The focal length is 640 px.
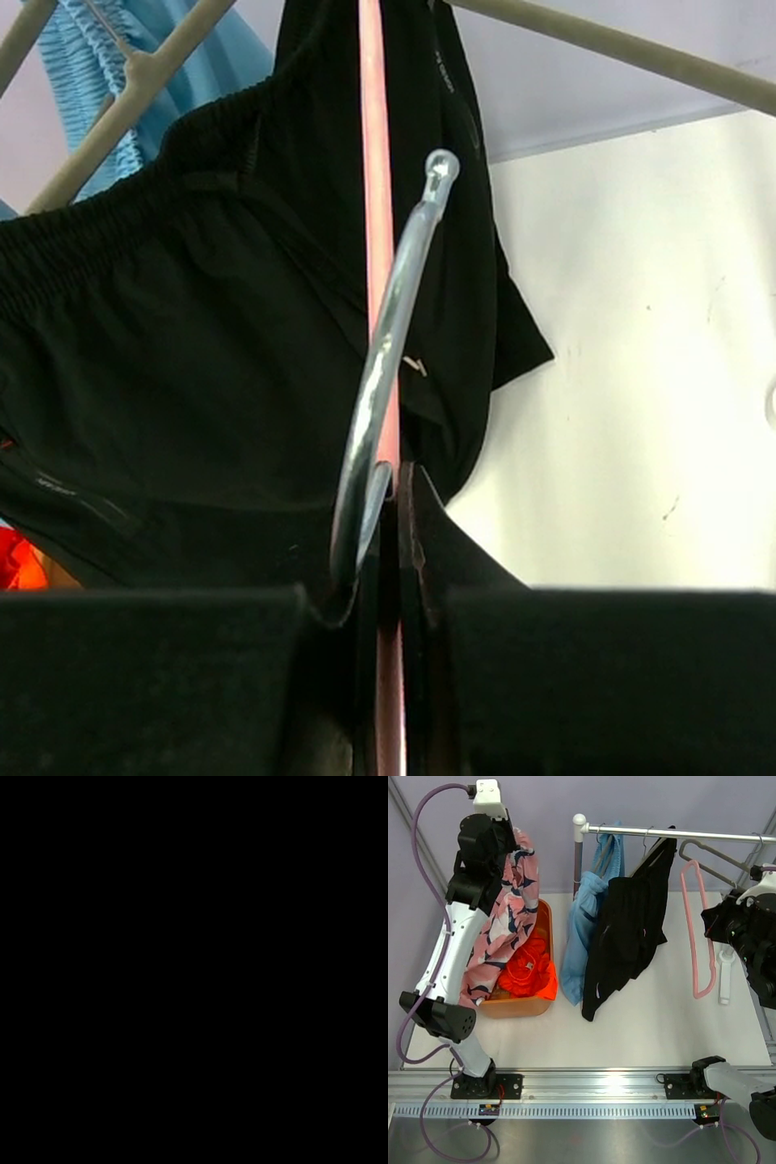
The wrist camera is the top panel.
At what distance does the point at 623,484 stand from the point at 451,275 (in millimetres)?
235

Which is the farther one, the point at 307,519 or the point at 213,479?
the point at 307,519

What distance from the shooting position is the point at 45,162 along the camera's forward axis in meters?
0.74

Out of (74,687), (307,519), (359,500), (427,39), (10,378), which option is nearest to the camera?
(74,687)

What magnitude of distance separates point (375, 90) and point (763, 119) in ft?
2.07

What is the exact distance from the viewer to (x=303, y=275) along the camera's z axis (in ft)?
1.17

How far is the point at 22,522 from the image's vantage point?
320 mm

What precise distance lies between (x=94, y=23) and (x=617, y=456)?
1.586 ft

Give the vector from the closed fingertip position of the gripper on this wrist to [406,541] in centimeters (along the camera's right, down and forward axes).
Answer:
(0.2, 0.2, -5.3)

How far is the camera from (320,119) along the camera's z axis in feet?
1.03

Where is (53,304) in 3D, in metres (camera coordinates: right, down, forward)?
(-0.140, -0.035, 0.264)

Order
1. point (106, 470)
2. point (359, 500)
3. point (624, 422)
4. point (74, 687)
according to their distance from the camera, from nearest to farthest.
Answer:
point (74, 687) < point (359, 500) < point (106, 470) < point (624, 422)

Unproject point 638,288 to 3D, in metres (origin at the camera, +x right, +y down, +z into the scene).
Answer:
(0.240, -0.096, 0.605)

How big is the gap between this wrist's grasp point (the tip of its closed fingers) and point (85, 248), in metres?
0.19

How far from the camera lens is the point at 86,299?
0.28 m

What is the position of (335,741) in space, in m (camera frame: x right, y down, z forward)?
(-0.005, 0.031, 0.055)

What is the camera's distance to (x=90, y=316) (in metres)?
0.28

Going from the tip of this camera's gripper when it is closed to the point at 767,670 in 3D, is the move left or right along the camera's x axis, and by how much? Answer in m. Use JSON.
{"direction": "right", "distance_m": 0.018}

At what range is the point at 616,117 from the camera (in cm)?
68.1

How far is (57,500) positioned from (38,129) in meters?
0.55

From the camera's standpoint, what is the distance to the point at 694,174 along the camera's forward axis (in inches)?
25.05

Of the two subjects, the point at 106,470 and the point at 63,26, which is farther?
the point at 63,26

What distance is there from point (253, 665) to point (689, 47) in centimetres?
73.7

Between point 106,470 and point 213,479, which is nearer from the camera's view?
point 106,470

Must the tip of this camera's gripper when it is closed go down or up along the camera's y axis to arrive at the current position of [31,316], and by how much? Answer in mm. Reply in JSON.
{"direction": "up", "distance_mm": 51}

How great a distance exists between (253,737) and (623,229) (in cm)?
67.7

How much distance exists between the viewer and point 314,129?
314 mm
